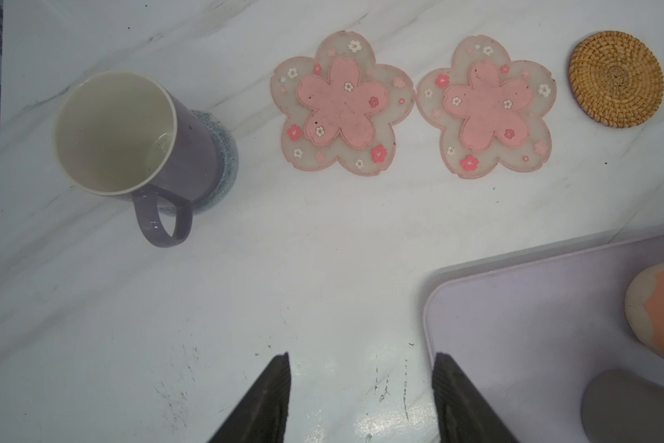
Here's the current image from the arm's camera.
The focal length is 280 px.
1. Which of the image's two halves, left or right, should you print if you want the lavender mug out of the print?
right
2. I want to add a text label beside the lavender mug on its side away from the gripper. Should it go to the right or left of the lavender mug?
left
